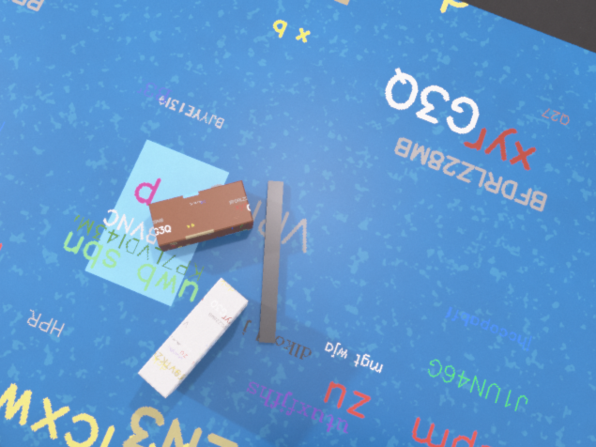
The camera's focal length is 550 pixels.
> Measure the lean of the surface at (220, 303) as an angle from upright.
Approximately 90 deg.
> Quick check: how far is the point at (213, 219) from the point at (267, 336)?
Approximately 8 cm.
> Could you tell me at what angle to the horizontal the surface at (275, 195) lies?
Approximately 0 deg.
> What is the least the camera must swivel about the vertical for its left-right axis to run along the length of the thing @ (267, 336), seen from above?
Approximately 87 deg.
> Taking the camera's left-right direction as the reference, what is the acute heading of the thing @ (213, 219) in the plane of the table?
Approximately 16 deg.
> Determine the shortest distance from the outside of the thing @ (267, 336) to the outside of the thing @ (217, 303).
Approximately 1 cm.
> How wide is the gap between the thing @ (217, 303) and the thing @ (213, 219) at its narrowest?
Approximately 3 cm.
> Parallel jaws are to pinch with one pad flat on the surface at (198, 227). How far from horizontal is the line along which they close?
Approximately 90 deg.
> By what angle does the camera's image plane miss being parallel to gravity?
Approximately 77 deg.
